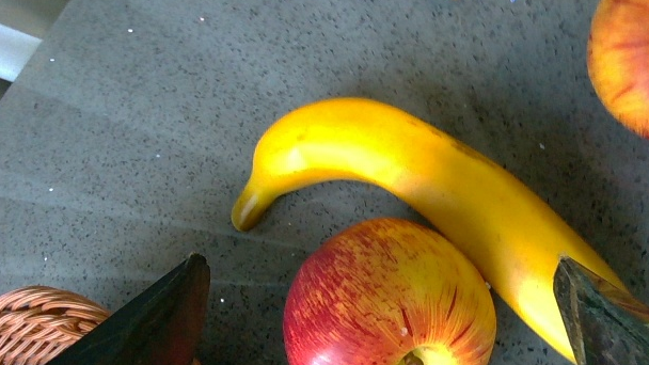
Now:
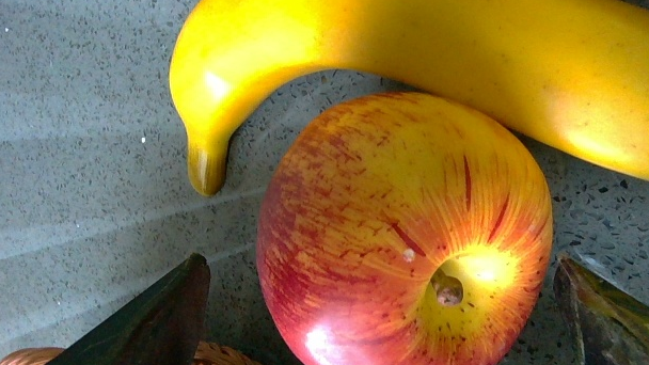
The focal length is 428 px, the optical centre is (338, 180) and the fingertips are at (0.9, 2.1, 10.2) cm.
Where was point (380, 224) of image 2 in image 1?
[395, 305]
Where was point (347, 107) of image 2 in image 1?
[393, 224]
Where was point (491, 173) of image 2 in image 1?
[467, 303]
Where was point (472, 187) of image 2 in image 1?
[454, 307]
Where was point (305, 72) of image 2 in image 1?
[359, 179]
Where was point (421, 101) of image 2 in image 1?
[439, 241]
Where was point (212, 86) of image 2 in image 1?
[292, 159]
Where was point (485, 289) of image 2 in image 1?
out of view
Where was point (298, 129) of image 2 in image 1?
[333, 214]
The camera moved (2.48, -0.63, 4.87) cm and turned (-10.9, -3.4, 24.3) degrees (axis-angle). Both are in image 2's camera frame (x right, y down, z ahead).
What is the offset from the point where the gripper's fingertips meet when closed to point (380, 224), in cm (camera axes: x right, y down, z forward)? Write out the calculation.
Match in image 1: (395, 305)
Lens distortion: small
With the camera's turn undone = (395, 305) rotated by (10.9, 3.4, -24.3) degrees = (447, 185)
Shift in x = 447 - 380 = 67 px
Pixels from centre = 447 - 338 = 109 px
Depth = (focal length * move right - pixels from centre * move ahead) / shift = (428 * 2.48 - 109 * 4.87) / 67 = (1061.44 - 530.83) / 67 = 530.61 / 67 = 7.9 cm
Right of the camera = (x - centre x) * depth / focal length = (380 - 338) * 7.9 / 428 = 0.8 cm
Down from the camera = (y - centre y) * depth / focal length = (224 - 180) * 7.9 / 428 = 0.8 cm
From the fingertips = (right, down, depth) - fingertips = (0.8, 0.8, 7.9) - (0.9, 2.1, 10.2) = (-0.1, -1.3, -2.3) cm
Is that point where the fingertips would close? no
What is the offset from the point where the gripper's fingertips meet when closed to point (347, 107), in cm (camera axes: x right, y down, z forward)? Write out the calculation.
Match in image 1: (393, 224)
Lens distortion: small
With the camera's turn undone = (393, 224) rotated by (10.9, 3.4, -24.3) degrees = (415, 112)
Shift in x = 415 - 347 = 68 px
Pixels from centre = 415 - 338 = 77 px
Depth = (focal length * move right - pixels from centre * move ahead) / shift = (428 * 2.48 - 77 * 4.87) / 68 = (1061.44 - 374.99) / 68 = 686.45 / 68 = 10.1 cm
Right of the camera = (x - centre x) * depth / focal length = (347 - 338) * 10.1 / 428 = 0.2 cm
Down from the camera = (y - centre y) * depth / focal length = (107 - 180) * 10.1 / 428 = -1.7 cm
From the fingertips = (right, down, depth) - fingertips = (0.2, -1.7, 10.1) - (0.9, 2.1, 10.2) = (-0.7, -3.8, -0.1) cm
Is that point where the fingertips would close? no
